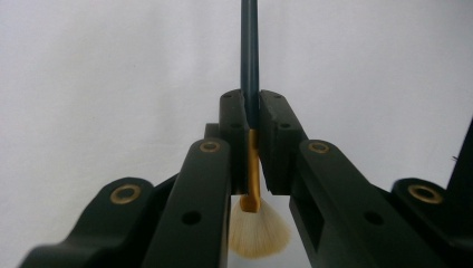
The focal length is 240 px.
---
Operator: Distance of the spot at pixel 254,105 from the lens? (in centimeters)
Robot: 11.5 centimeters.
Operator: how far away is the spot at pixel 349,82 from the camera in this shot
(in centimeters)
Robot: 17.4 centimeters.
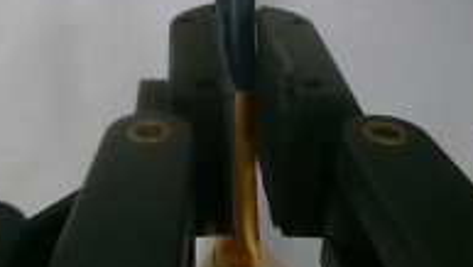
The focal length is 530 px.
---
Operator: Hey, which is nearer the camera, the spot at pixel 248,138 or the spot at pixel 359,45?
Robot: The spot at pixel 248,138.
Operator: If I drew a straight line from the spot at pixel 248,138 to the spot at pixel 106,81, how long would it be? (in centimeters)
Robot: 6.8 centimeters.
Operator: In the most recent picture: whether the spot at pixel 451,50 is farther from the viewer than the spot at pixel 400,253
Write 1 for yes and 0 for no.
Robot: 1
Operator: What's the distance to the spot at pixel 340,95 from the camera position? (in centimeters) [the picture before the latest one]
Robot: 17.1 centimeters.
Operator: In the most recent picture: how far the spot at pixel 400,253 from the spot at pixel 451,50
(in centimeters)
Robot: 12.8 centimeters.
